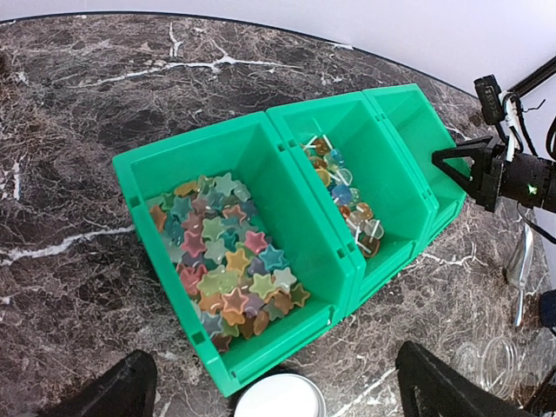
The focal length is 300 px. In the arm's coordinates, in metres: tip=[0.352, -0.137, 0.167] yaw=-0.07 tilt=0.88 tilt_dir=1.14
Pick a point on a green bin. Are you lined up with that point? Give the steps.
Green bin: pixel (244, 145)
Spot straight below the gripper: (205, 342)
Gap right in the image ≈ 0.015 m
Gap up in the image ≈ 0.155 m
Image right, in the arm's axes = (cos(yaw), sin(yaw)) = (cos(-0.07), sin(-0.07)) = (0.998, -0.070)
Image up, in the arm's axes = (-sin(yaw), cos(yaw)) = (0.070, 0.998)
Move = gap right × image right + gap up × image up = 0.015 × (0.998, -0.070) + 0.155 × (0.070, 0.998) = (0.026, 0.154) m
Goal = tip + move = (0.352, -0.137) + (0.026, 0.154) = (0.378, 0.017) m
Distance to move = √(0.026² + 0.154²) = 0.156 m
Lined up (within 0.02 m)? 0.156 ≥ 0.02, so no
